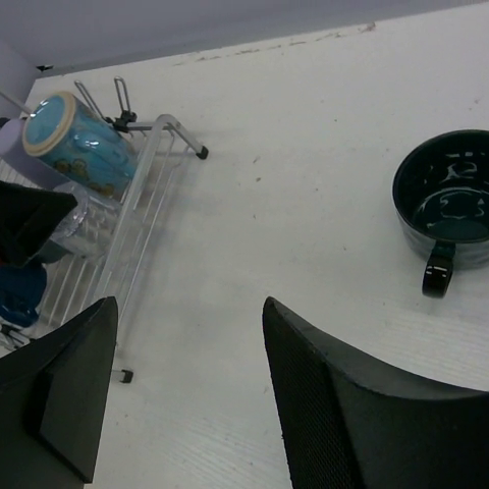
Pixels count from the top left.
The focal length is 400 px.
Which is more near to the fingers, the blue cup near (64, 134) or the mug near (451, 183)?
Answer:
mug
